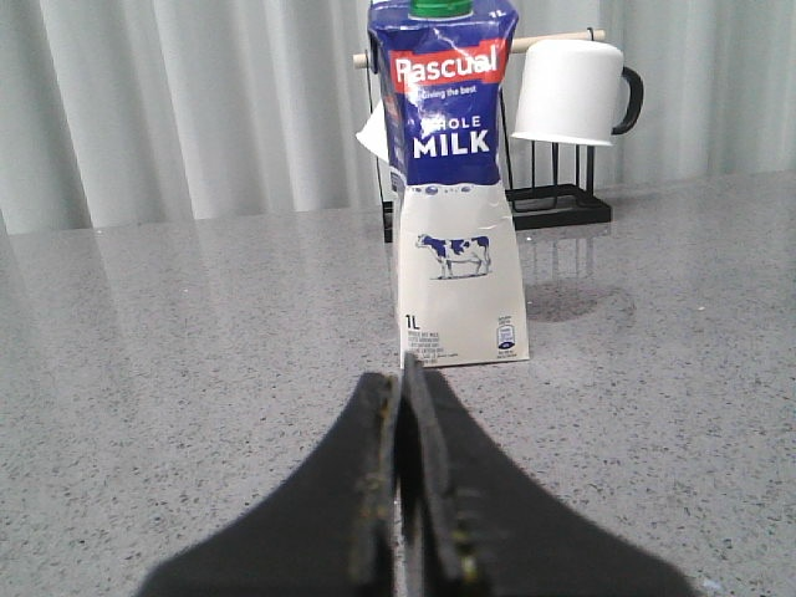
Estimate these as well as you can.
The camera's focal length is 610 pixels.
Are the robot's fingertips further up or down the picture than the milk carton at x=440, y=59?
Down

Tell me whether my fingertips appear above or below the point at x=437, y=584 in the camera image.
Above

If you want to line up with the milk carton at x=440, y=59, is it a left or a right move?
Right

